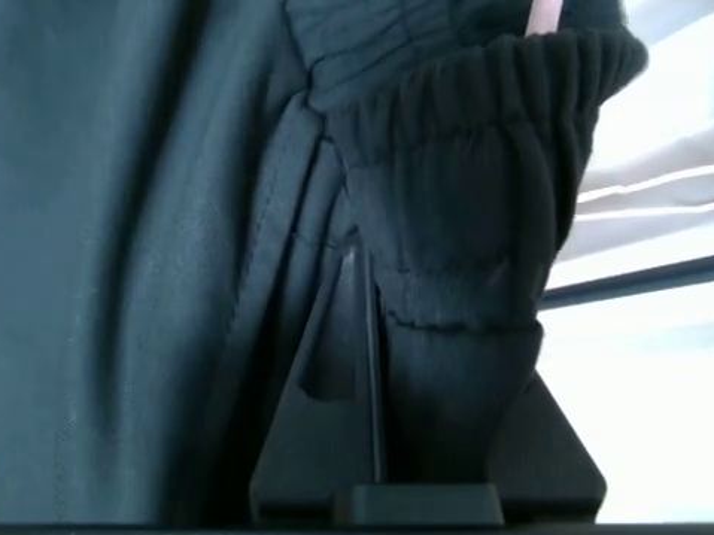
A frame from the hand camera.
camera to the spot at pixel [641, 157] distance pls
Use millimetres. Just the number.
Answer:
610
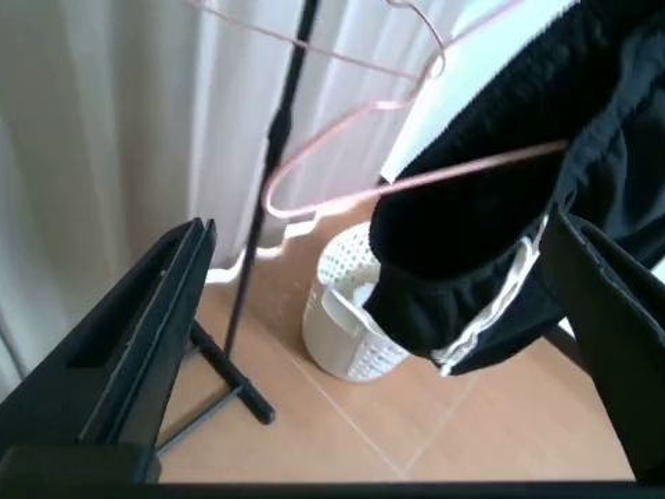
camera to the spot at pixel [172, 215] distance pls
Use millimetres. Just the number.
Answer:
1043
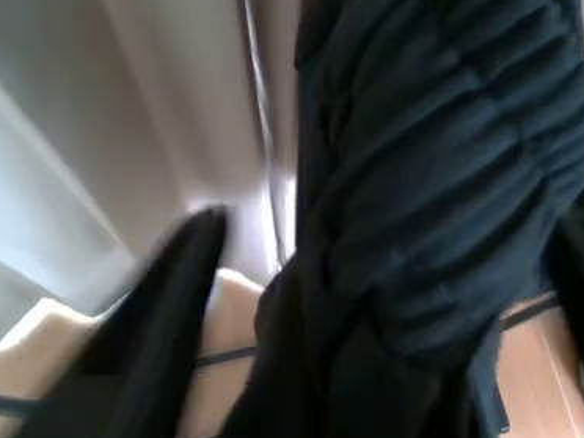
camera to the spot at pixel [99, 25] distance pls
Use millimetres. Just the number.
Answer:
495
